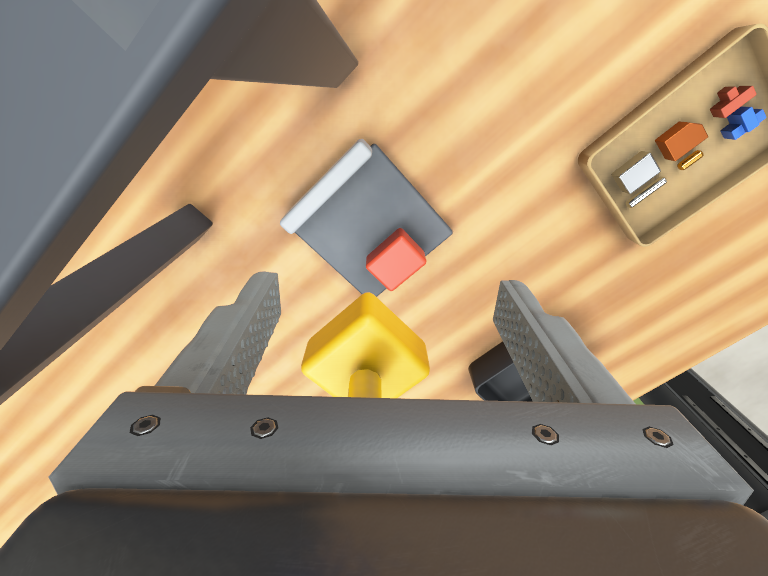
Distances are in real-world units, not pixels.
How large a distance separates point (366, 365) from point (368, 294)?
36 millimetres

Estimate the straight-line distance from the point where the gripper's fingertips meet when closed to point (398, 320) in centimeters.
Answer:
4.5

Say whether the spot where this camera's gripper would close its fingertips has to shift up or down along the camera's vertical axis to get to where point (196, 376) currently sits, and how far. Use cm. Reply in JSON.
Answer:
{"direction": "down", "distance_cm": 1.9}

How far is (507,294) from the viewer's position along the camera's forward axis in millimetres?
151

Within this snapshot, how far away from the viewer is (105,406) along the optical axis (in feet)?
1.675

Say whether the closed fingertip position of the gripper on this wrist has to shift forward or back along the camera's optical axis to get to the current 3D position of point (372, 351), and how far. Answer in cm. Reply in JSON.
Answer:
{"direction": "forward", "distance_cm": 2.4}

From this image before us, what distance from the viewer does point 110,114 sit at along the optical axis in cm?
6.2

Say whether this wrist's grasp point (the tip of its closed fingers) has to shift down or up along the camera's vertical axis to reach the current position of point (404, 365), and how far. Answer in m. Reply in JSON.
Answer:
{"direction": "down", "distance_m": 0.035}

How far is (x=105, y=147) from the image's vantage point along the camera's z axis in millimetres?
64

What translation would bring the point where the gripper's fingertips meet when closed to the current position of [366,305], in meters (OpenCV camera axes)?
(-0.011, 0.005, 0.027)

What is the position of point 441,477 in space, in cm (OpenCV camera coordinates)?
(0.9, 3.0, 6.1)

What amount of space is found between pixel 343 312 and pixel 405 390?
2.04 inches

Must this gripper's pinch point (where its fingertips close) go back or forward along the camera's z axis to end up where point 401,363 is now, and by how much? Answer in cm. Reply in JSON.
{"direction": "forward", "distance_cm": 2.8}

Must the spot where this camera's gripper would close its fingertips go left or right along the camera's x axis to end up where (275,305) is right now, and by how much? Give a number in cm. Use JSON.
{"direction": "left", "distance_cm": 4.6}

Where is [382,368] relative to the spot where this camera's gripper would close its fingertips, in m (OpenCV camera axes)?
(-0.003, 0.036, 0.029)

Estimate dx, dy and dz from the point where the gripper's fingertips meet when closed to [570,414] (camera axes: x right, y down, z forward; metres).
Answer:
(0.034, 0.021, -0.089)

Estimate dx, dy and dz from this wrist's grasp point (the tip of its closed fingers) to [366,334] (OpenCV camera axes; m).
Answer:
(-0.010, 0.018, 0.020)

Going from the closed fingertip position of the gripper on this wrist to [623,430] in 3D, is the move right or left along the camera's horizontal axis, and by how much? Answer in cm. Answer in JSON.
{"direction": "right", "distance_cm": 4.2}

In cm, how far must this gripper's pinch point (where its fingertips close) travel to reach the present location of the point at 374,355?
3.9

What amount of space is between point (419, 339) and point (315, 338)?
57mm
